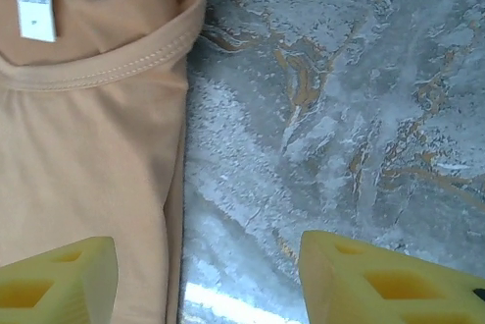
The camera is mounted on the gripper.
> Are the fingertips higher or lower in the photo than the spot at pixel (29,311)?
The fingertips are higher in the photo.
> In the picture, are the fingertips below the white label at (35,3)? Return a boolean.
True.
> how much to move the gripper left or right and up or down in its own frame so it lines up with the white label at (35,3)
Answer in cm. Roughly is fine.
It's 8 cm left and 4 cm up.
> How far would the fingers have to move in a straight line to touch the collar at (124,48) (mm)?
About 98 mm.
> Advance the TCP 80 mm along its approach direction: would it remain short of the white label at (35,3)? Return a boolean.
True
